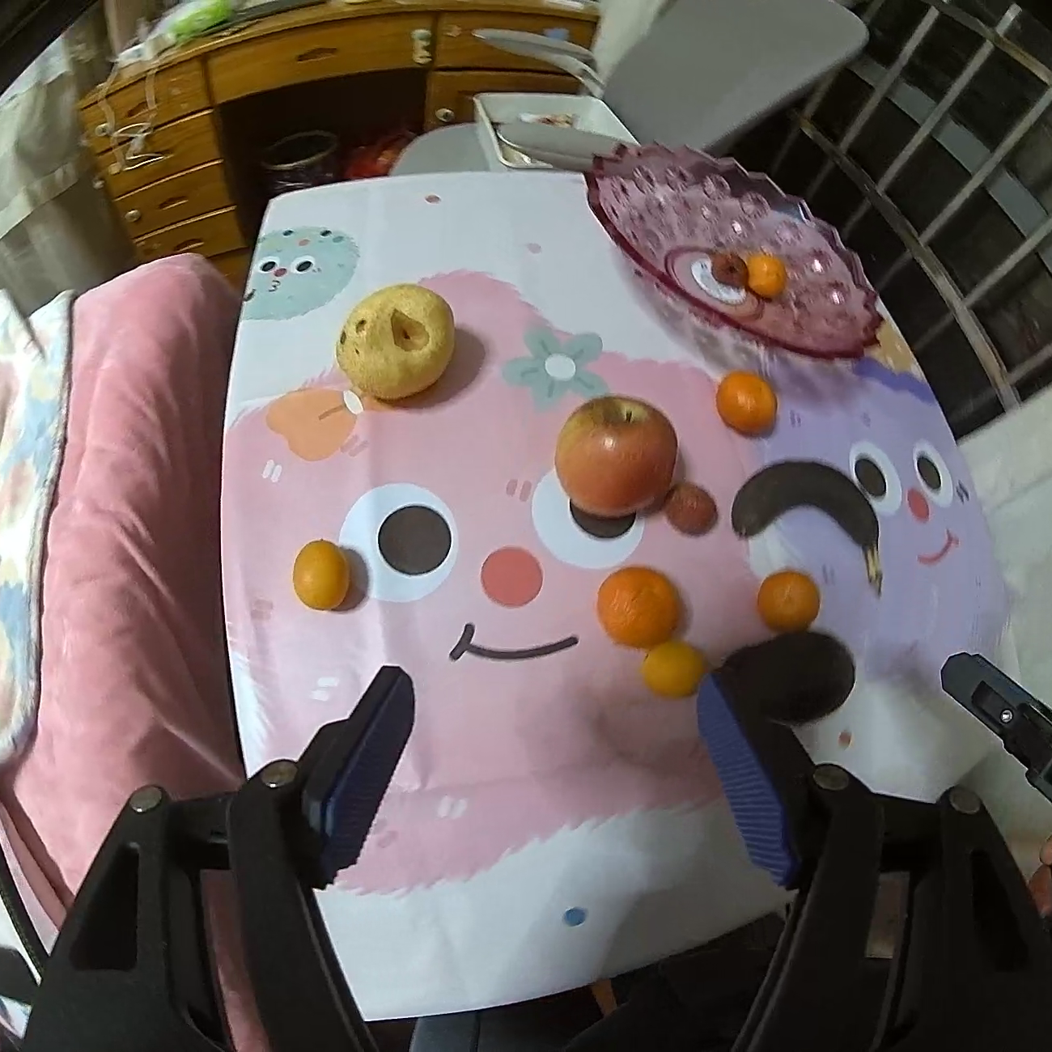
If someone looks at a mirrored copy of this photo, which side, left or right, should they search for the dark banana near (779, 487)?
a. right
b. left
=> b.
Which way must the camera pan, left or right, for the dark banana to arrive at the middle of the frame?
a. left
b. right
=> b.
